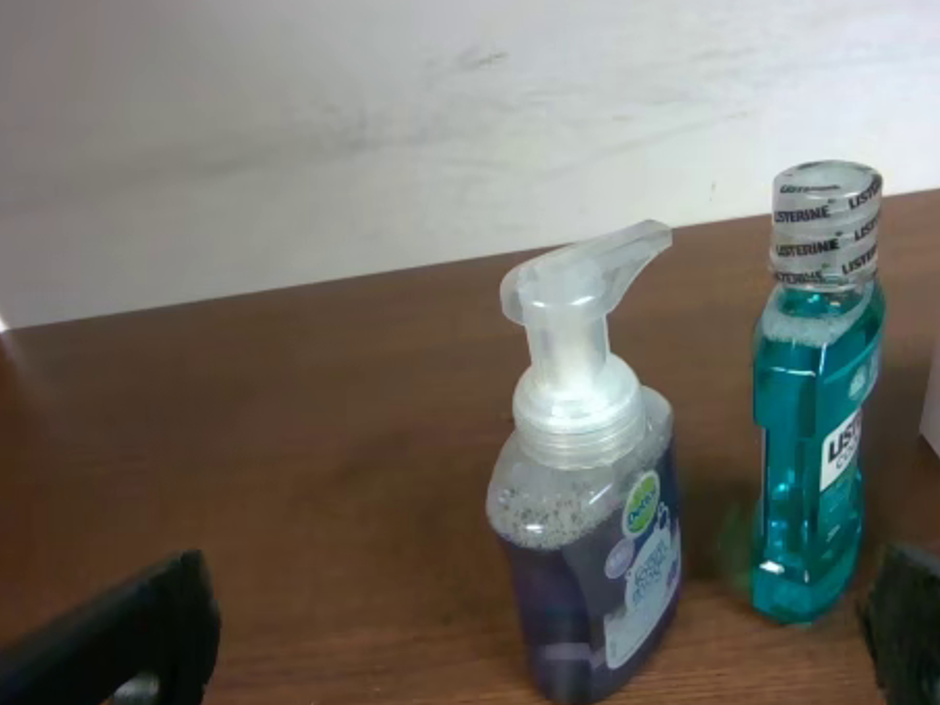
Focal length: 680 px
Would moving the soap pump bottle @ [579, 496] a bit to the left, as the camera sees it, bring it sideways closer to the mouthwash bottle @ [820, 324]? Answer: no
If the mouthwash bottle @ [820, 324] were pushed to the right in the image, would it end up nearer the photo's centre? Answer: no
